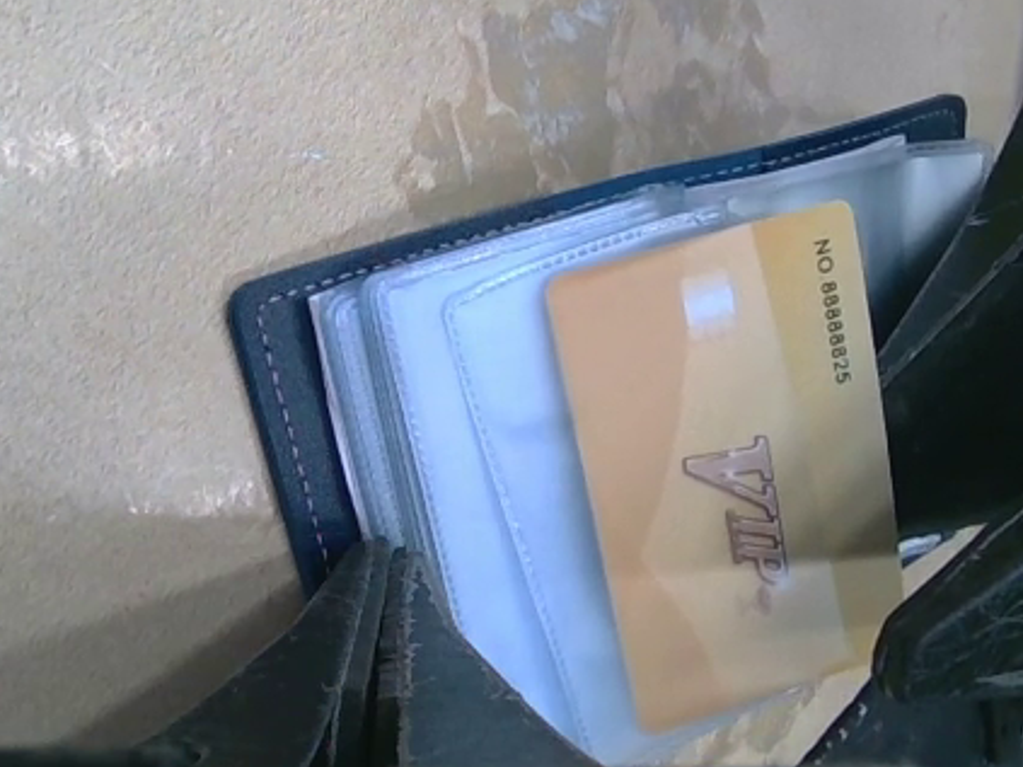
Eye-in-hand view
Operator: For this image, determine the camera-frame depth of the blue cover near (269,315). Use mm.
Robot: Its depth is about 136 mm.
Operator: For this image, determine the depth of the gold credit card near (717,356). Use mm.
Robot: Its depth is about 148 mm.
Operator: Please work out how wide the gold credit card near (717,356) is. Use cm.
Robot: About 5.0 cm.
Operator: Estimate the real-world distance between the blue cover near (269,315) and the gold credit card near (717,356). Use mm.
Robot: roughly 69 mm
